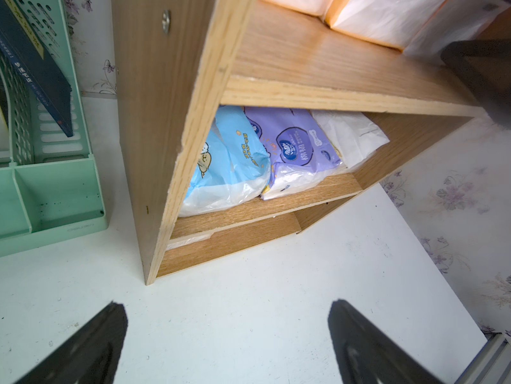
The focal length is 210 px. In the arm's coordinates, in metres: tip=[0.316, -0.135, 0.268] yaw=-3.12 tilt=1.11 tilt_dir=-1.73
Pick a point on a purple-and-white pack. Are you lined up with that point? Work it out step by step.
Purple-and-white pack: pixel (304, 157)
Where the gripper would land, going straight down: (162, 337)
Offset right in the image ≈ 0.100 m
Offset up in the image ≈ 0.148 m
Image right, in the arm's axes = (cos(yaw), sin(yaw)) = (cos(-3.12), sin(-3.12)) = (-1.000, -0.022)
Image up, in the arm's axes = (-sin(yaw), cos(yaw)) = (0.022, -1.000)
Move = offset right × image right + offset up × image up = 0.100 × (-1.000, -0.022) + 0.148 × (0.022, -1.000) = (-0.097, -0.150) m
Target = tip + move = (0.316, -0.135) + (-0.097, -0.150) = (0.219, -0.285) m
Length of the move = √((-0.097)² + (-0.150)²) = 0.179 m
Lined up (within 0.02 m)? 0.179 ≥ 0.02, so no
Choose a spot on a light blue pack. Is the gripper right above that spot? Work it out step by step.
Light blue pack: pixel (231, 175)
Where the gripper would land, going straight down: (162, 337)
Offset right in the image ≈ 0.016 m
Offset up in the image ≈ 0.104 m
Image right, in the arm's axes = (cos(yaw), sin(yaw)) = (cos(-3.12), sin(-3.12)) = (-1.000, -0.022)
Image up, in the arm's axes = (-sin(yaw), cos(yaw)) = (0.022, -1.000)
Move = offset right × image right + offset up × image up = 0.016 × (-1.000, -0.022) + 0.104 × (0.022, -1.000) = (-0.014, -0.104) m
Target = tip + move = (0.316, -0.135) + (-0.014, -0.104) = (0.302, -0.239) m
Length of the move = √((-0.014)² + (-0.104)²) = 0.105 m
Lined up (within 0.02 m)? 0.105 ≥ 0.02, so no
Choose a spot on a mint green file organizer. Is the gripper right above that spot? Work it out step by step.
Mint green file organizer: pixel (42, 215)
Where the gripper would land, going straight down: (162, 337)
Offset right in the image ≈ -0.195 m
Offset up in the image ≈ 0.138 m
Image right, in the arm's axes = (cos(yaw), sin(yaw)) = (cos(-3.12), sin(-3.12)) = (-1.000, -0.022)
Image up, in the arm's axes = (-sin(yaw), cos(yaw)) = (0.022, -1.000)
Move = offset right × image right + offset up × image up = -0.195 × (-1.000, -0.022) + 0.138 × (0.022, -1.000) = (0.198, -0.134) m
Target = tip + move = (0.316, -0.135) + (0.198, -0.134) = (0.514, -0.269) m
Length of the move = √(0.198² + (-0.134)²) = 0.239 m
Lined up (within 0.02 m)? 0.239 ≥ 0.02, so no
